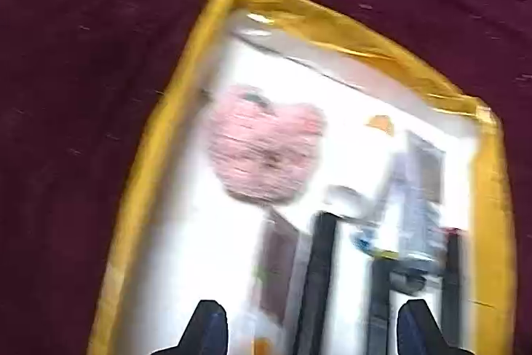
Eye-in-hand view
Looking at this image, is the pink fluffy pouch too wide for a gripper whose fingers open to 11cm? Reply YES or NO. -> NO
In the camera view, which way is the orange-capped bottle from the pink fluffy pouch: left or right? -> right
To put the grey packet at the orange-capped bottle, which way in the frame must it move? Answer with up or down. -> up
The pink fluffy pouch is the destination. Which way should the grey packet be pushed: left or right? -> left
